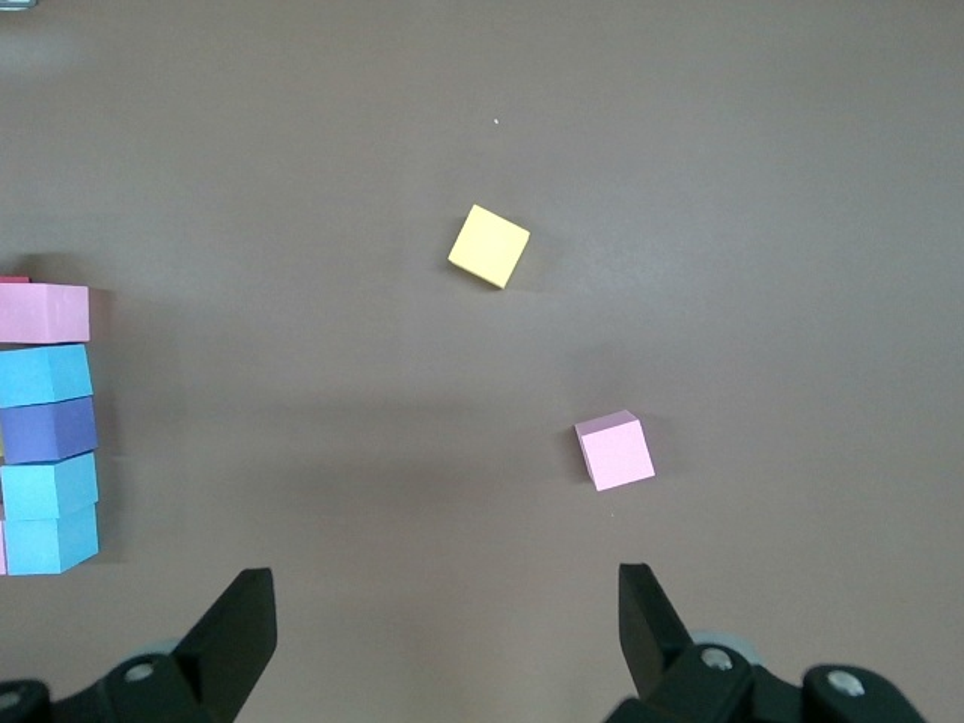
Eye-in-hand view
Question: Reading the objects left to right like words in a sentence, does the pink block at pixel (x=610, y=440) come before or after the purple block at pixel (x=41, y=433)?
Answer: After

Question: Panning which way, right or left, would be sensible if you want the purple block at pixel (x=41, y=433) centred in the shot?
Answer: Left

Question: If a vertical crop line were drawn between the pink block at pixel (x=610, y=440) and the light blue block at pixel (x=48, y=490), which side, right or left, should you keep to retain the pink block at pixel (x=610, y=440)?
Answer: Right

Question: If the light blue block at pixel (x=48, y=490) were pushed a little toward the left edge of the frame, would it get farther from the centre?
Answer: Yes

